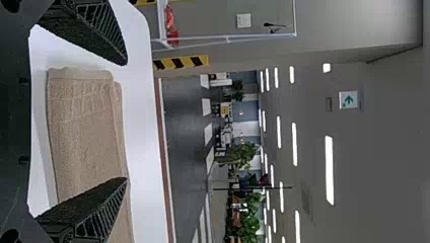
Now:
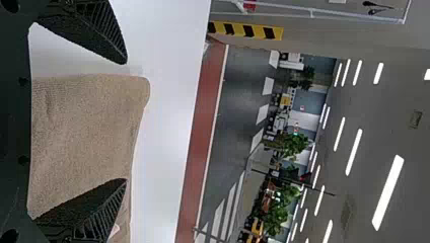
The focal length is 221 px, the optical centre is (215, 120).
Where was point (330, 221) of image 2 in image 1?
[295, 212]
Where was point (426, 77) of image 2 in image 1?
[324, 70]
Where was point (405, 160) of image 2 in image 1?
[333, 137]
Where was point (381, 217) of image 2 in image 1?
[332, 191]
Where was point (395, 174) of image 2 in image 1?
[329, 151]
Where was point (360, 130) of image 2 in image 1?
[293, 123]
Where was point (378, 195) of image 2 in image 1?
[324, 174]
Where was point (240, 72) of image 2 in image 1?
[177, 100]
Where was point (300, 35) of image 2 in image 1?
[223, 58]
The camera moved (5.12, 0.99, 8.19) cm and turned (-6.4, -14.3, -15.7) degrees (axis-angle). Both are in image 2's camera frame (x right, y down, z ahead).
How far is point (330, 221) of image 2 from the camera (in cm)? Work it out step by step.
In image 1: (295, 212)
Lens distortion: small
With the camera's turn undone = (295, 212) rotated by (6.4, 14.3, 15.7) degrees = (330, 220)
Disparity in y = 220 − 221 = -1 px, too small to triangulate
Depth by eye ≈ 610.9 cm
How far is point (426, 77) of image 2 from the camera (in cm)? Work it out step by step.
In image 1: (324, 70)
Lens distortion: small
With the camera's turn undone = (324, 70) rotated by (6.4, 14.3, 15.7) degrees = (424, 79)
Disparity in x = 424 − 426 = -2 px, too small to triangulate
Depth by eye ≈ 314.5 cm
